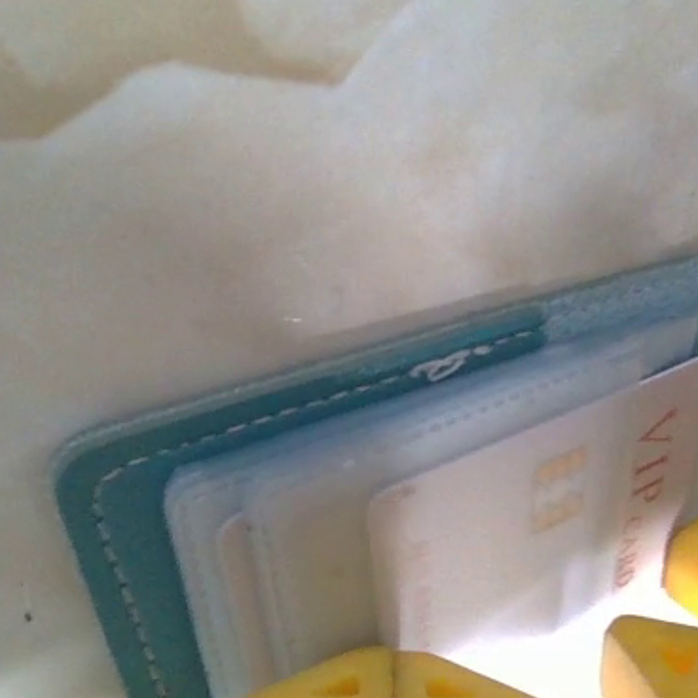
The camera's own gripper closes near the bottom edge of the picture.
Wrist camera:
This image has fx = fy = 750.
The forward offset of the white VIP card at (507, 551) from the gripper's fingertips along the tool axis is 0.01 metres.
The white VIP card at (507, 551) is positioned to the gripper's right.
